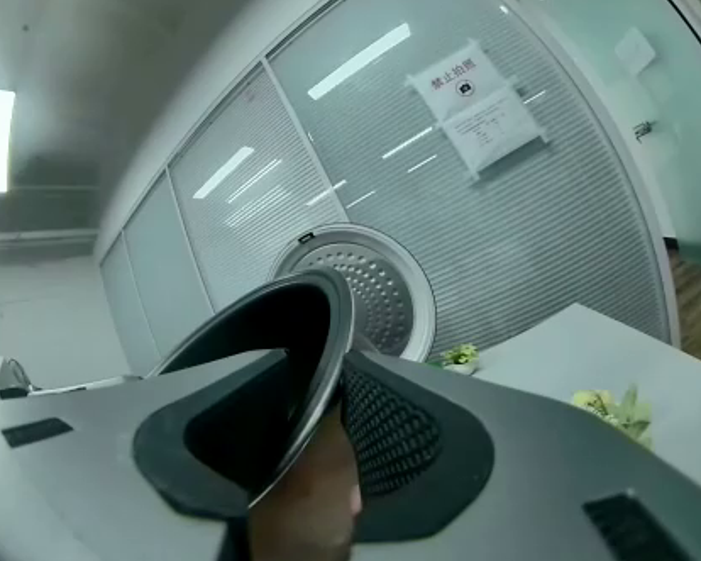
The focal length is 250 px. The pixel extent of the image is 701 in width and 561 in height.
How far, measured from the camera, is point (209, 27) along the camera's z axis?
3.333 ft

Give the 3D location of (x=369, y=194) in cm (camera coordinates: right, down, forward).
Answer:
(8.6, -35.1, 100.9)

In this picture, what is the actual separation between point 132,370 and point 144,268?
1479mm

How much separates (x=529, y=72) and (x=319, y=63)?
90.9cm

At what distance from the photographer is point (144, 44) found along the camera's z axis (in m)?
1.116

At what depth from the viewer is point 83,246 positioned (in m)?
2.128

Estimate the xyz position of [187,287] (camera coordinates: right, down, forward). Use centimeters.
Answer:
(-112.5, 8.7, 157.4)

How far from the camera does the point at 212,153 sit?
125.6 centimetres

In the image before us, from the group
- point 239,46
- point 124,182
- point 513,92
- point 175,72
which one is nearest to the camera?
point 513,92

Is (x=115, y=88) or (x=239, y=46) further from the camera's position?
(x=115, y=88)

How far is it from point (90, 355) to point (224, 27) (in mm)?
3472

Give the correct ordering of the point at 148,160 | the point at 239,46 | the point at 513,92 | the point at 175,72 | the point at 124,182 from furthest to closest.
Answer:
the point at 124,182 > the point at 148,160 > the point at 175,72 > the point at 239,46 > the point at 513,92

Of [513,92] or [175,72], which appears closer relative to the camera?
[513,92]

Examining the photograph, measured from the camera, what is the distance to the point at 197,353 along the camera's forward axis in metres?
0.198

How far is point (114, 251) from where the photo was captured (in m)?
1.992

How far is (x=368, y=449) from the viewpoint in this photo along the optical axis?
10.3cm

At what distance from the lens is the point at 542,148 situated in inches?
29.37

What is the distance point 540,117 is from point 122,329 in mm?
3743

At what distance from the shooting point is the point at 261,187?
1178mm

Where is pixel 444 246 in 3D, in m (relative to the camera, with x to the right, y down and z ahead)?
(0.363, -0.121, 0.964)

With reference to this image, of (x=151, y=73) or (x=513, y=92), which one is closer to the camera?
(x=513, y=92)

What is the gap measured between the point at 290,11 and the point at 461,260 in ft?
4.999

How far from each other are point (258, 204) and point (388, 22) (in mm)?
1082
